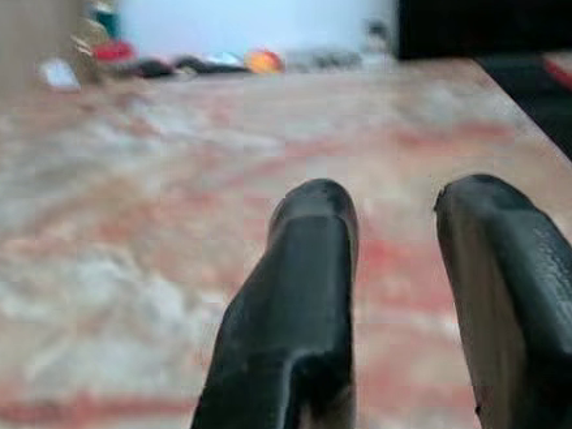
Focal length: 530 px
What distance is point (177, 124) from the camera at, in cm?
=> 69.8 cm
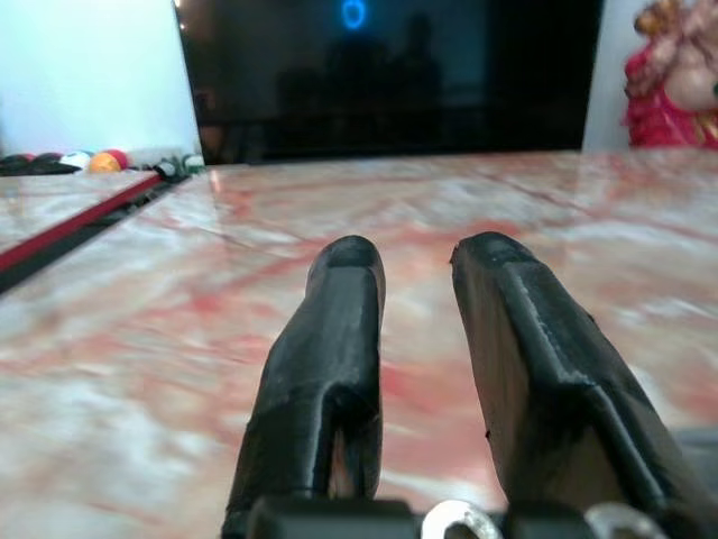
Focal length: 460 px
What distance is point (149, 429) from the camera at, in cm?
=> 21.9 cm
